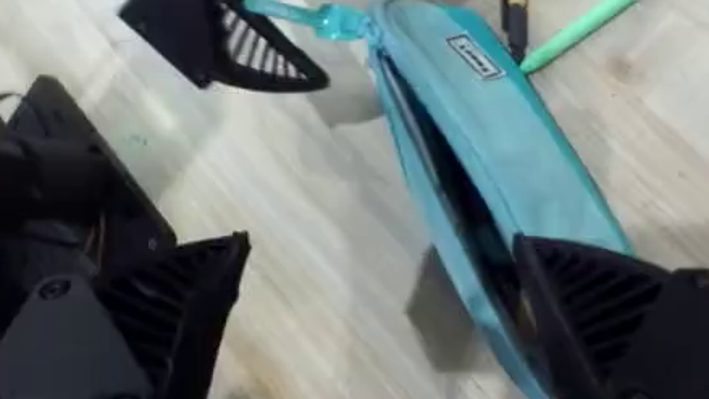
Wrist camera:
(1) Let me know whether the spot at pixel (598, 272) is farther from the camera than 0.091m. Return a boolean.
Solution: true
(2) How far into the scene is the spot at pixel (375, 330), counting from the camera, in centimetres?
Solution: 38.8cm
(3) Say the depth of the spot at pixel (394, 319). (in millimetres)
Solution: 382mm
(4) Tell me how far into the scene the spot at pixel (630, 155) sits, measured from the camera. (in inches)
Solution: 12.7in
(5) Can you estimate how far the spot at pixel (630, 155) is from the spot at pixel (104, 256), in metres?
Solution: 0.387m
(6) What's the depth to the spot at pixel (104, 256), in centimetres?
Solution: 47.2cm
